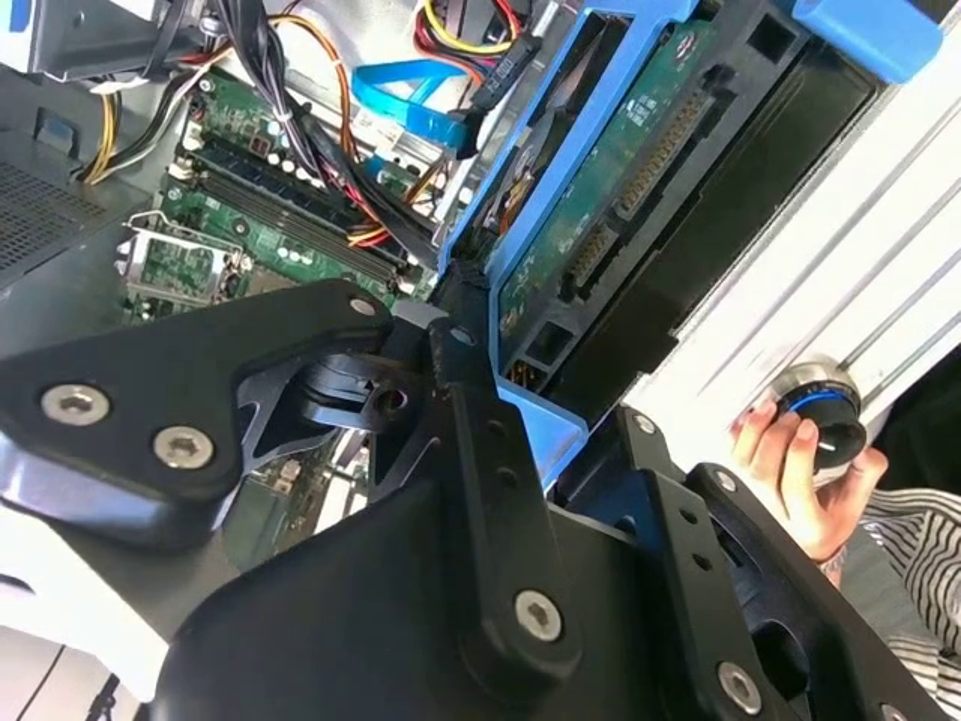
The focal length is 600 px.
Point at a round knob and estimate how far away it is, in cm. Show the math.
Position in the image: (820, 409)
Endpoints: (794, 366), (854, 458)
Span in the image = √((854 - 794)² + (458 - 366)²) = 110 px
Actual span ≈ 7.7 cm
Distance from the camera = focal length · actual span / span in the image = 600 · 7.7 / 110 = 42.0 cm
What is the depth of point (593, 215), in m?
0.114
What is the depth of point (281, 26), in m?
0.331
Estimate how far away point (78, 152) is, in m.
0.369
